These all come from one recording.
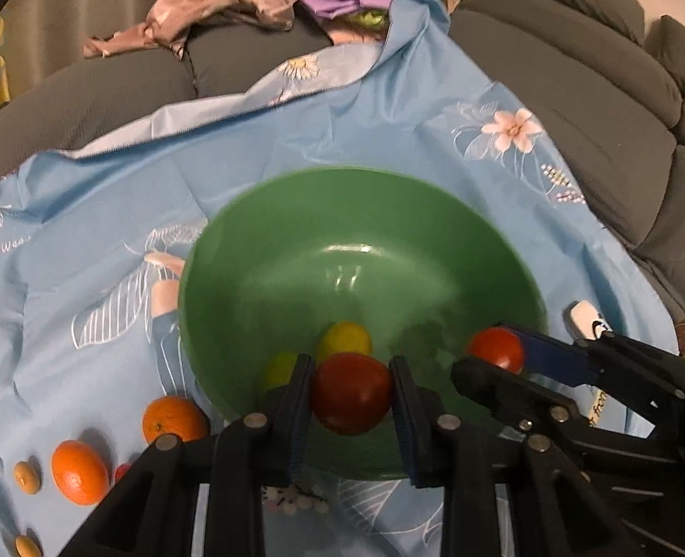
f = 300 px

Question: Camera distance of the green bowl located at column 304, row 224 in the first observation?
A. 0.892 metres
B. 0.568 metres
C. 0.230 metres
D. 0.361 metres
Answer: C

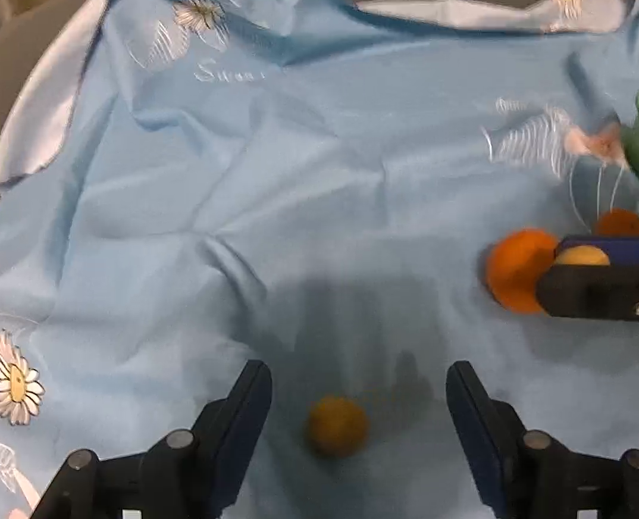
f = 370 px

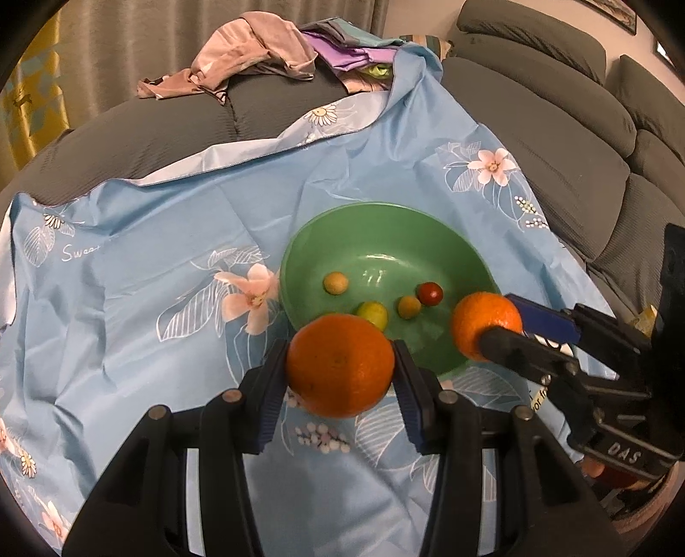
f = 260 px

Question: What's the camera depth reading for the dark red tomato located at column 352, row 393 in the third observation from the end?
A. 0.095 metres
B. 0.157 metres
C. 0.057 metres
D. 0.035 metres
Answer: A

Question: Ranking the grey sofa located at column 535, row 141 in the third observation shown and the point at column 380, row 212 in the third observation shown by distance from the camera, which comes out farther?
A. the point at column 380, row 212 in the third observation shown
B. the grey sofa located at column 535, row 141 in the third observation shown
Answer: B

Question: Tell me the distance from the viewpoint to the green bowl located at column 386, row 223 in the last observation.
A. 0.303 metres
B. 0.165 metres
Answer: A

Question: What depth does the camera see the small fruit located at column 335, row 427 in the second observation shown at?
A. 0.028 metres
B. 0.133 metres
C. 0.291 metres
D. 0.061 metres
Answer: B

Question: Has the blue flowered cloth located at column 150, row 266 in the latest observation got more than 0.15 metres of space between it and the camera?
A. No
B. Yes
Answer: B

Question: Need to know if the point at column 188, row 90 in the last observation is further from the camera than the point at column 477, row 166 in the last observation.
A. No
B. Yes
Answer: A

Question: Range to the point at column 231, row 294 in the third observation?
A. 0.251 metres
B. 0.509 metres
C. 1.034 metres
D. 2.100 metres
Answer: A

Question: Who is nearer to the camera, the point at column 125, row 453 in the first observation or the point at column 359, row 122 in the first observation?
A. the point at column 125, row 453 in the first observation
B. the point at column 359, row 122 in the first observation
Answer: A

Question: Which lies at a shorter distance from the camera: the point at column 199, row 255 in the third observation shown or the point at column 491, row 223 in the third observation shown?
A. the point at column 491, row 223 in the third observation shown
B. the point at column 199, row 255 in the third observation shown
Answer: B

